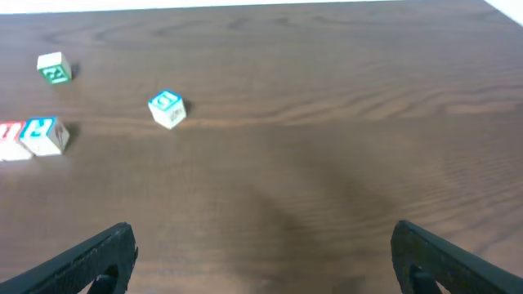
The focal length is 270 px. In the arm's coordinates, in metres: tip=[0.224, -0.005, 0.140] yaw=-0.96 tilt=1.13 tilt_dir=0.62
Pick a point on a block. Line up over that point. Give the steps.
Block: pixel (166, 104)
Going straight down, the gripper lands: below the picture
Gap right in the picture ≈ -0.113 m
Gap up in the picture ≈ 0.203 m
Picture right, in the arm's axes = (cos(yaw), sin(yaw)) = (cos(-0.96), sin(-0.96)) = (0.574, -0.819)
Picture up, in the arm's axes = (-sin(yaw), cos(yaw)) = (0.819, 0.574)
Move = gap right · picture right + gap up · picture up = -0.113 · (0.574, -0.819) + 0.203 · (0.819, 0.574) = (0.101, 0.209) m
Target = tip + move = (0.224, -0.005) + (0.101, 0.209) = (0.325, 0.204) m
Distance to move = √(0.101² + 0.209²) = 0.232 m
Lined up before moving (within 0.02 m)? 0.232 ≥ 0.02, so no
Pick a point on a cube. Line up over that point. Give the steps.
Cube: pixel (53, 66)
Going straight down, the gripper lands: below the picture
Gap right in the picture ≈ -0.288 m
Gap up in the picture ≈ 0.281 m
Picture right, in the arm's axes = (cos(yaw), sin(yaw)) = (cos(-0.96), sin(-0.96)) = (0.574, -0.819)
Picture up, in the arm's axes = (-sin(yaw), cos(yaw)) = (0.819, 0.574)
Move = gap right · picture right + gap up · picture up = -0.288 · (0.574, -0.819) + 0.281 · (0.819, 0.574) = (0.065, 0.397) m
Target = tip + move = (0.224, -0.005) + (0.065, 0.397) = (0.289, 0.392) m
Distance to move = √(0.065² + 0.397²) = 0.402 m
Lined up before moving (within 0.02 m)? 0.402 ≥ 0.02, so no
